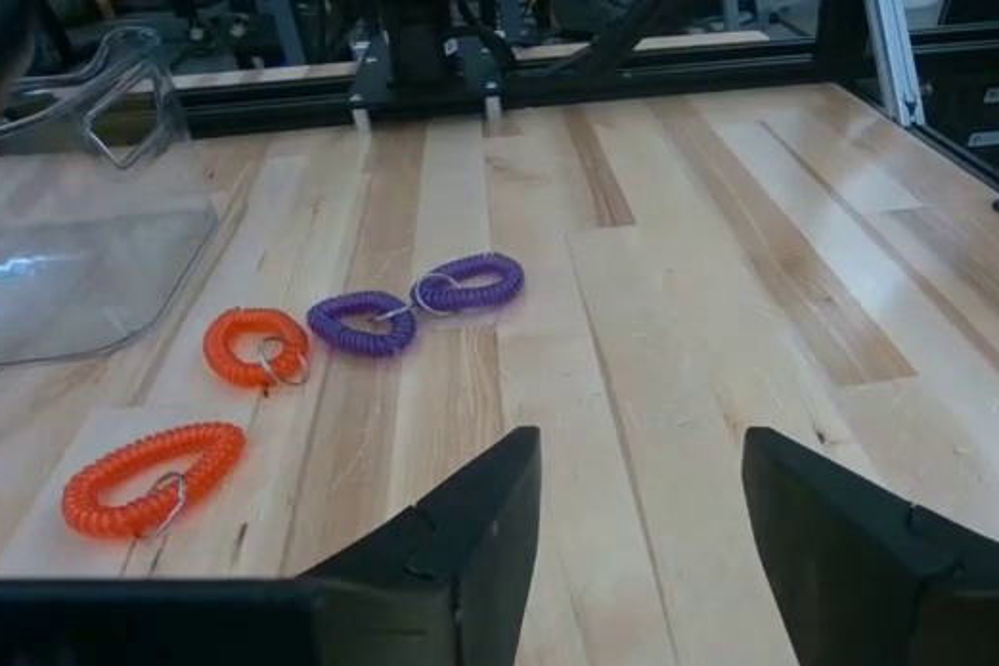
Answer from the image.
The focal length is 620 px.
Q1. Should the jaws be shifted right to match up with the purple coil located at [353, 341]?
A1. Nope

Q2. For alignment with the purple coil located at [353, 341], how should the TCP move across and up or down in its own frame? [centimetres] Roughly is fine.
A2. It's 12 centimetres to the left and 4 centimetres down in the gripper's frame.

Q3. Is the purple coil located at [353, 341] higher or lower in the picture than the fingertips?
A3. In the picture, the purple coil located at [353, 341] appears higher than the fingertips.

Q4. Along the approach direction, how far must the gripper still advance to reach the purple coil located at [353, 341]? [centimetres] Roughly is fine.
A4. 18 centimetres ahead.

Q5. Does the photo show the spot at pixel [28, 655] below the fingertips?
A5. Yep.

